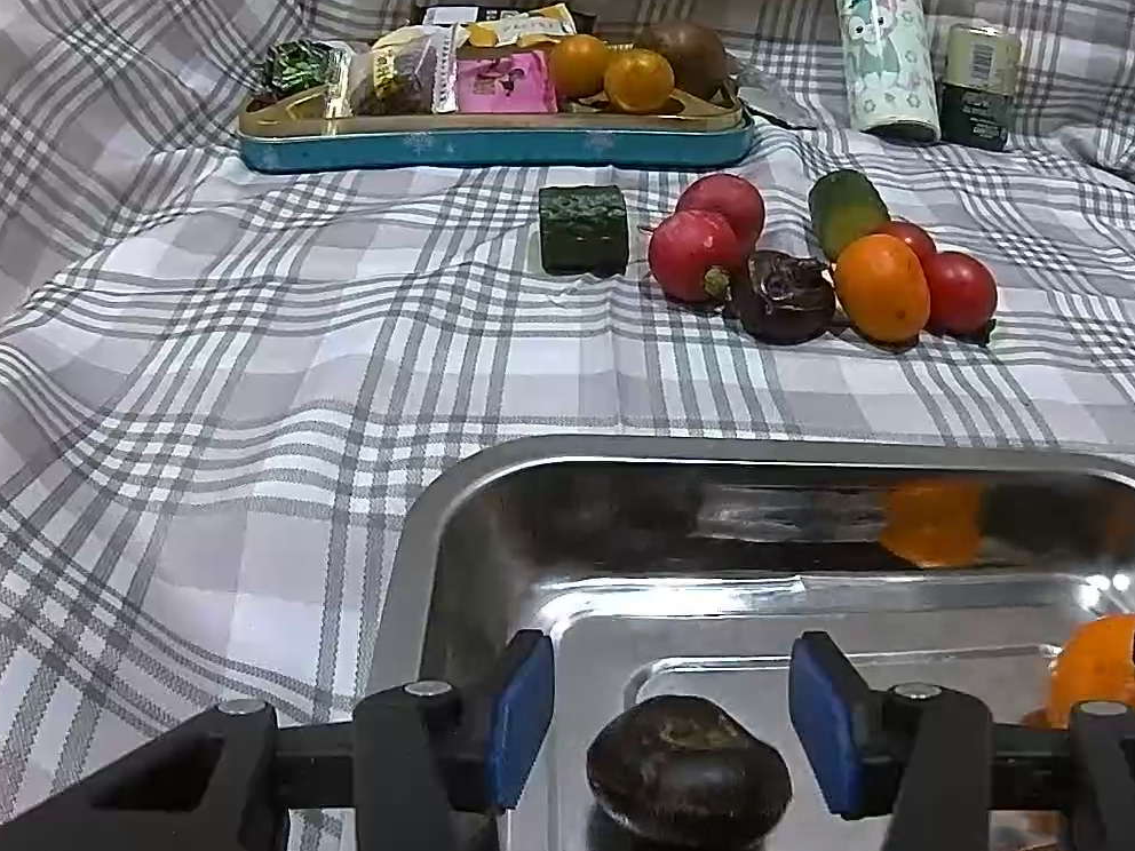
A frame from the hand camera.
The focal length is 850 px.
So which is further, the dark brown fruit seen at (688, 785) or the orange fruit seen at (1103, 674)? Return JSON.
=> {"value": "orange fruit"}
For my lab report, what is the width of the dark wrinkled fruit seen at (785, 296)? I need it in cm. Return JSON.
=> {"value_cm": 4.2}
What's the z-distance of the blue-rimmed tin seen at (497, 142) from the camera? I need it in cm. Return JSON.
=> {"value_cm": 43.9}
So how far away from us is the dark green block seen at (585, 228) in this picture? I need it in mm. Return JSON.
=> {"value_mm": 342}
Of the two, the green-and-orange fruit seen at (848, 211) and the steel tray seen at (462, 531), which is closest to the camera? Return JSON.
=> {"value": "steel tray"}
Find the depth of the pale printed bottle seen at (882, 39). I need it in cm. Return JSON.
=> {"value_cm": 54.2}
